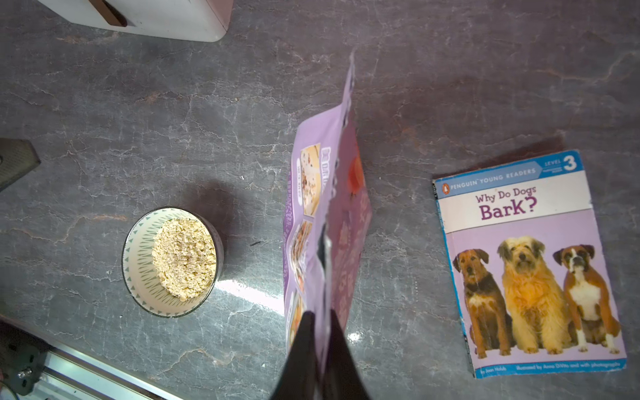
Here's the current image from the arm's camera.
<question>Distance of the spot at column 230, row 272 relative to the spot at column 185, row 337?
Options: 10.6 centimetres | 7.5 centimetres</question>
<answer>10.6 centimetres</answer>
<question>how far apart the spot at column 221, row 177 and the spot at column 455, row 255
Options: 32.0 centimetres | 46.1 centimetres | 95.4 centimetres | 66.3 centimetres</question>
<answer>32.0 centimetres</answer>
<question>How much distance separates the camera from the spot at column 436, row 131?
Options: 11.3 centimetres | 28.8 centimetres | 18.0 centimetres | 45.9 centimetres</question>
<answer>28.8 centimetres</answer>
